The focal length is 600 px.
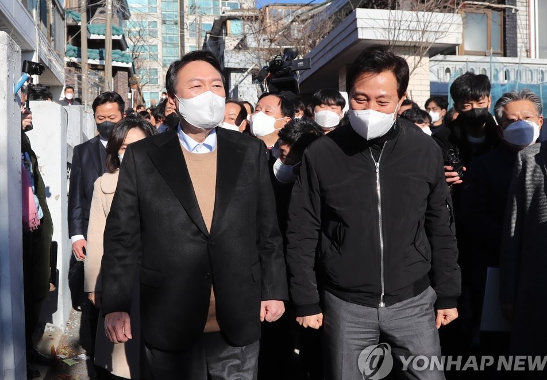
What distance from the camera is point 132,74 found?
4736 centimetres

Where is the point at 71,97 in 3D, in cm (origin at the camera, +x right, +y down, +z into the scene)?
(-581, -266, 1739)

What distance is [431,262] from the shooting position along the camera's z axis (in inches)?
121

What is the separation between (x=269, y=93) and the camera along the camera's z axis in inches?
226

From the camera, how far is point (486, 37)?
18.5 metres

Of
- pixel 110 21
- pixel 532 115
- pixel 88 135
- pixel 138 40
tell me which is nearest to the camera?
pixel 532 115

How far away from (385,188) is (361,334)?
0.72m

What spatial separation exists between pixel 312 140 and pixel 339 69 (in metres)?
10.9

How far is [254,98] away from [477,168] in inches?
1119

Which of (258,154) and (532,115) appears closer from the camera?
(258,154)

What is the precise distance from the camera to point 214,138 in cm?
307

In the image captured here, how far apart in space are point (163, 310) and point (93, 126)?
12.2m

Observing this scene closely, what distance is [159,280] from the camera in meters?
2.82

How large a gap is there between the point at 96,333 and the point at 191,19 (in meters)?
71.7

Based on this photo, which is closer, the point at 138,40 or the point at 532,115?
the point at 532,115

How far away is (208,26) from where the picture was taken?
77.1 metres

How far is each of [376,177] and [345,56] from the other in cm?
1069

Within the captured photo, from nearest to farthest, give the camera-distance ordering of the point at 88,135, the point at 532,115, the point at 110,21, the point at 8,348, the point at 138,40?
1. the point at 8,348
2. the point at 532,115
3. the point at 88,135
4. the point at 110,21
5. the point at 138,40

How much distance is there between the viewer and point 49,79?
1130 inches

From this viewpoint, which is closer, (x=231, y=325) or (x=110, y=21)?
(x=231, y=325)

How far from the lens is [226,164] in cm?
295

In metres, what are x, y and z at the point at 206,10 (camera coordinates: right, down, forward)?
(-8.71, -23.33, 78.58)

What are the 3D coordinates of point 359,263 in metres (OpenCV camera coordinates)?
(0.41, 0.35, 2.85)
